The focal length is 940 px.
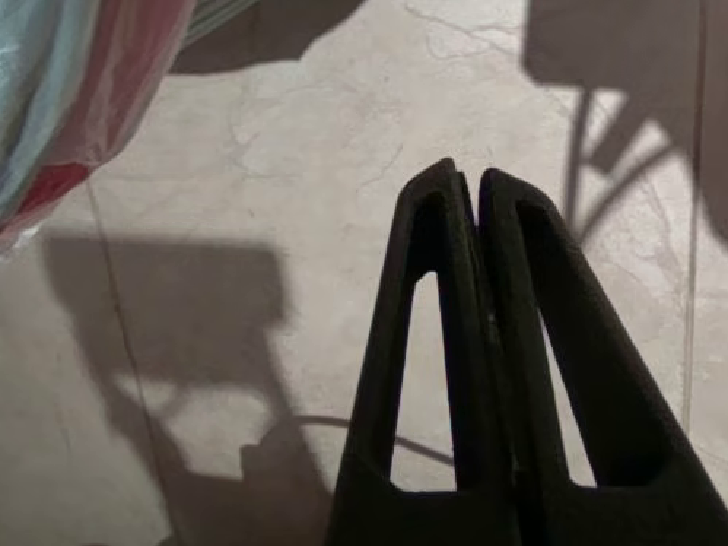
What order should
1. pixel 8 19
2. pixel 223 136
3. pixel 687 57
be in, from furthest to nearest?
1. pixel 223 136
2. pixel 687 57
3. pixel 8 19

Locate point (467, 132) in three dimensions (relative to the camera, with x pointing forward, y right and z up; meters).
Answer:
(0.411, 0.046, 0.063)

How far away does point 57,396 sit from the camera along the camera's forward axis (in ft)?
1.945

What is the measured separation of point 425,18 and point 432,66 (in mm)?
21

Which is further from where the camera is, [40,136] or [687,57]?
[687,57]

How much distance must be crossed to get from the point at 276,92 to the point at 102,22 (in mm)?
280

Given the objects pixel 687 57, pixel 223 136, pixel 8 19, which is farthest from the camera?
pixel 223 136

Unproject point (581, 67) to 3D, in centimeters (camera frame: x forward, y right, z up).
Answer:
(38.0, 9.0, 8.5)

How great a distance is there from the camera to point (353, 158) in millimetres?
437

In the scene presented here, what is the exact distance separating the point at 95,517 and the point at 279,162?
314 mm

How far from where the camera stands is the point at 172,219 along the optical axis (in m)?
0.492

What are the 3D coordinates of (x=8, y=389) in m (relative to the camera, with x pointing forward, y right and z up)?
(0.608, -0.225, -0.073)

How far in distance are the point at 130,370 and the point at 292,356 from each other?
11.2cm

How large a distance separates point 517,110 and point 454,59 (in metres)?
0.035

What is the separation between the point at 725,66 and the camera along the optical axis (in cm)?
35.8

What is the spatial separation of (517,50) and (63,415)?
0.376 metres

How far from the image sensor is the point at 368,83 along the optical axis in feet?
1.372

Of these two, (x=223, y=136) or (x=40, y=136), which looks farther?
(x=223, y=136)

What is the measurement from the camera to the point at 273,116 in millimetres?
443

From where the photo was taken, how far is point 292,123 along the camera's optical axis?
1.444 ft

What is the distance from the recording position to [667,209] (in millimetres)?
392

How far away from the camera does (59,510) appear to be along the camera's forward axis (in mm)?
648
